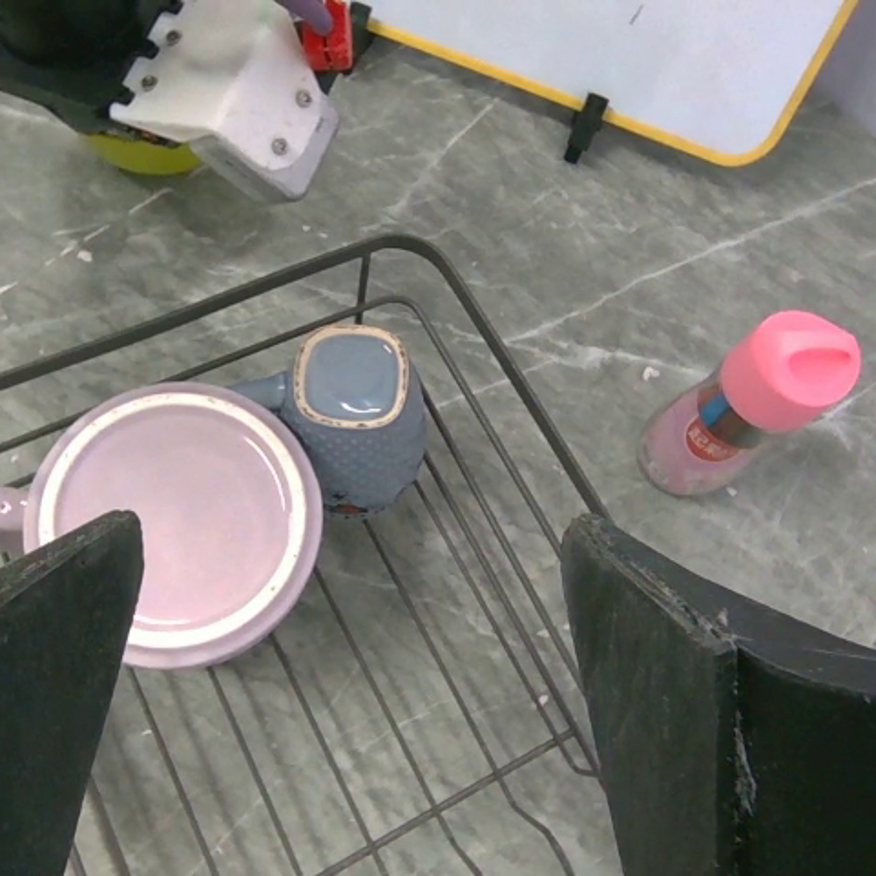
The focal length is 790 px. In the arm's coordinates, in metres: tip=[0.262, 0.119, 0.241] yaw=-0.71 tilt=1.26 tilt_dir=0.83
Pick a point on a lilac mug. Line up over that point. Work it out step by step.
Lilac mug: pixel (177, 519)
Going straight down, the gripper lands at: (320, 665)
Gap right in the image ≈ -0.054 m
Gap up in the image ≈ 0.038 m
Image right, in the arm's axes = (cos(yaw), sin(yaw)) = (cos(-0.71), sin(-0.71)) = (0.758, -0.652)
Image up, in the arm's axes = (-sin(yaw), cos(yaw)) = (0.652, 0.758)
Move = gap right · image right + gap up · image up = -0.054 · (0.758, -0.652) + 0.038 · (0.652, 0.758) = (-0.016, 0.064) m
New position = tip + move = (0.262, 0.119) + (-0.016, 0.064) = (0.246, 0.183) m
Length of the move = √((-0.016)² + 0.064²) = 0.066 m
Already lined up (within 0.02 m)? 0.066 ≥ 0.02, so no
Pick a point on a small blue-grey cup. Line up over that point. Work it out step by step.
Small blue-grey cup: pixel (356, 393)
Going straight down, the gripper lands at: (320, 665)
Gap right in the image ≈ 0.008 m
Gap up in the image ≈ 0.085 m
Image right, in the arm's axes = (cos(yaw), sin(yaw)) = (cos(-0.71), sin(-0.71)) = (0.758, -0.652)
Image up, in the arm's axes = (-sin(yaw), cos(yaw)) = (0.652, 0.758)
Move = gap right · image right + gap up · image up = 0.008 · (0.758, -0.652) + 0.085 · (0.652, 0.758) = (0.061, 0.059) m
New position = tip + move = (0.262, 0.119) + (0.061, 0.059) = (0.323, 0.178) m
Length of the move = √(0.061² + 0.059²) = 0.085 m
Already lined up (within 0.02 m)? 0.085 ≥ 0.02, so no
